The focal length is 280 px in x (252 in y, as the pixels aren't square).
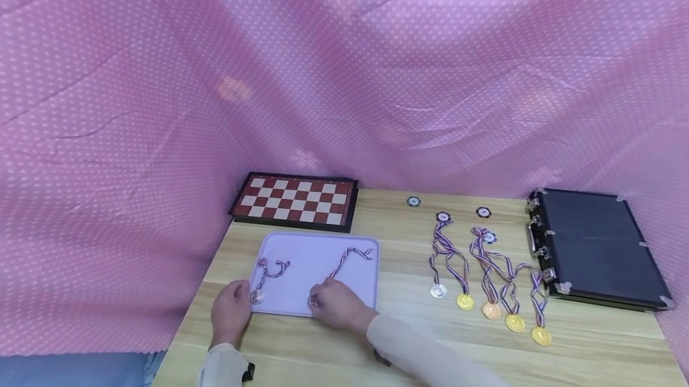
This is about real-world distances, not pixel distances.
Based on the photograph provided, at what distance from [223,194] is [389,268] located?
1.638 feet

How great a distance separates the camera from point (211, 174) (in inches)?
28.13

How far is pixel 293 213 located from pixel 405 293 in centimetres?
35.5

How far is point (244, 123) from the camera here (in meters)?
0.674

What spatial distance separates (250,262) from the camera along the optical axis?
0.709 meters

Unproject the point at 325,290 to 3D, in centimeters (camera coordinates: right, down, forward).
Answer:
(-3.9, 21.8, 56.5)

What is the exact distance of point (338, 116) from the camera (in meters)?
0.595

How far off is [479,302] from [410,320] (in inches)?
6.37

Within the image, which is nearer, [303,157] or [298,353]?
[298,353]

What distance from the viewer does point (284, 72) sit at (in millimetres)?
513

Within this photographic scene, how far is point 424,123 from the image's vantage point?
0.552 m

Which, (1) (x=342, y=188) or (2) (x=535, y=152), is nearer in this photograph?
(2) (x=535, y=152)

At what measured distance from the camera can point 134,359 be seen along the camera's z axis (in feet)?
2.012

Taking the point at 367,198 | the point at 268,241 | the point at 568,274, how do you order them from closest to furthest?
the point at 568,274 < the point at 268,241 < the point at 367,198

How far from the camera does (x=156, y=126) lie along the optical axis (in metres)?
0.543

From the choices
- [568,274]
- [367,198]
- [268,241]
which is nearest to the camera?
[568,274]

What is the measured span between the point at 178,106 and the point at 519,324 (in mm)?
868

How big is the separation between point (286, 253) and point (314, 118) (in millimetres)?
370

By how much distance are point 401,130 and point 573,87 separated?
303 millimetres

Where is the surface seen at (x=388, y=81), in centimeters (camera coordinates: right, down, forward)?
(7.5, -21.3, 47.2)

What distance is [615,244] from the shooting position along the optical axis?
61.8 centimetres

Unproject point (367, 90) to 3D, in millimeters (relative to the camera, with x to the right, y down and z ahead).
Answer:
(42, -207, 502)
